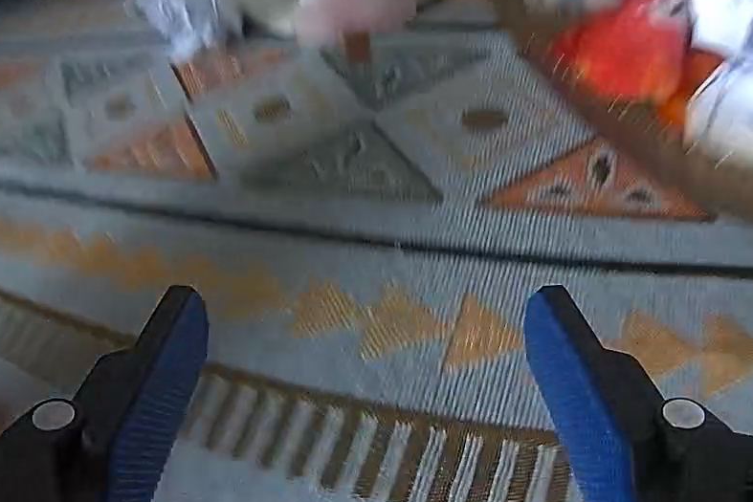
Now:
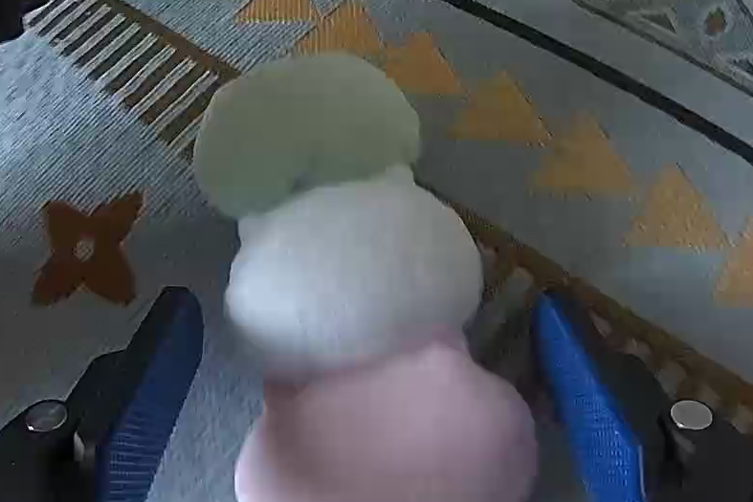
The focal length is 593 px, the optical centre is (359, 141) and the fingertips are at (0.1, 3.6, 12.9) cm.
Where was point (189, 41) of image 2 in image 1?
[14, 294]
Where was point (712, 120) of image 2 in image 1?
[347, 230]
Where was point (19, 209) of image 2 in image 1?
out of view
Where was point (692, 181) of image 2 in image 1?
[332, 281]
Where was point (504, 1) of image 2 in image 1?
[197, 201]
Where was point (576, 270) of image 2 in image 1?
[258, 369]
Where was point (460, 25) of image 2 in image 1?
[171, 229]
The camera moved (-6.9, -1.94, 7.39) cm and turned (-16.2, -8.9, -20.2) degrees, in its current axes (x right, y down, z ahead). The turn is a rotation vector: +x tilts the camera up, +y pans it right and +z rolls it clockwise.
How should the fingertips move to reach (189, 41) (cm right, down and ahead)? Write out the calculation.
In image 1: (14, 294)
Lens distortion: too large to triangulate
Depth by eye ≈ 18.6 cm
Right of the camera ≈ -5.5 cm
Down from the camera ≈ -3.3 cm
Offset = (right, down, depth) - fingertips = (-5.5, -3.3, 18.6) - (0.1, 3.6, 12.9) = (-5.6, -6.9, 5.7) cm
Would the fingertips close on that exact spot? no
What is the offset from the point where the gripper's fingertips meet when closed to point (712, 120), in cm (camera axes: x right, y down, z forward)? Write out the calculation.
In image 1: (347, 230)
Lens distortion: too large to triangulate
Depth by eye ≈ 14.4 cm
Right of the camera ≈ 9.8 cm
Down from the camera ≈ -0.6 cm
Offset = (right, down, depth) - fingertips = (9.8, -0.6, 14.4) - (0.1, 3.6, 12.9) = (9.7, -4.2, 1.5) cm
Would the fingertips close on that exact spot? no
